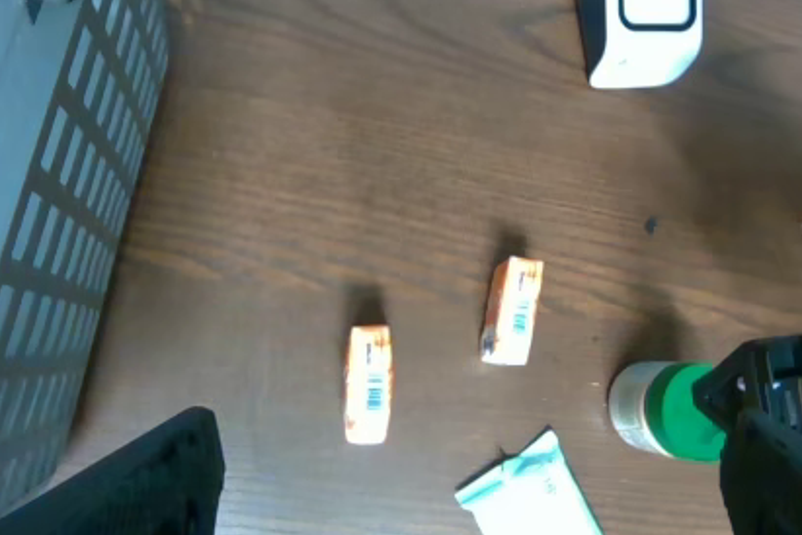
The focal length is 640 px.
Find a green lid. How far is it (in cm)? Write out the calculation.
Location: (685, 432)
Edge pixels: (673, 367), (692, 458)
Size in pixels = √((692 - 673)² + (458 - 367)²) = 93 px
Physical size ≈ 6.1 cm
Depth = focal length · physical size / size in pixels = 640 · 6.1 / 93 = 42.0 cm
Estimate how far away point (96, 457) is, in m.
0.412
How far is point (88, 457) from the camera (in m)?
0.411
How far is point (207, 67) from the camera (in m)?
0.485
